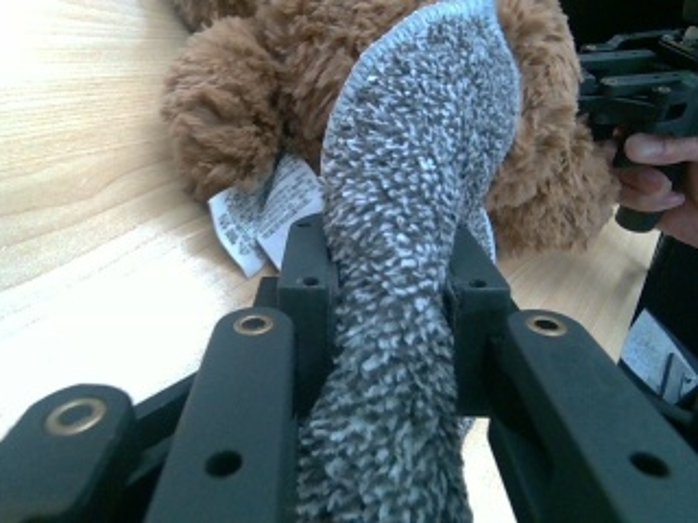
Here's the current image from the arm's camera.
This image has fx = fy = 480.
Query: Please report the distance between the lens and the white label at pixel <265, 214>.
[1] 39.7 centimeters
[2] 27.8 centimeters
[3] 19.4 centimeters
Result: [3]
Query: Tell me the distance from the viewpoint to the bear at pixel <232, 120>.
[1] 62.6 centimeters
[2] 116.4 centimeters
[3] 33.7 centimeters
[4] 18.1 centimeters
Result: [4]
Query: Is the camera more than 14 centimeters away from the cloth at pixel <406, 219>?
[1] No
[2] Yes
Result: [1]
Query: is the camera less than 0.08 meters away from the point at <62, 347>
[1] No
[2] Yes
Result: [1]
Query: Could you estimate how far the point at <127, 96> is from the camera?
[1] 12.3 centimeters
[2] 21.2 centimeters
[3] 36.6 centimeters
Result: [2]
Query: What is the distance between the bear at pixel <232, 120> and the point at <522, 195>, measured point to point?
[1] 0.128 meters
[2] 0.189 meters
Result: [1]
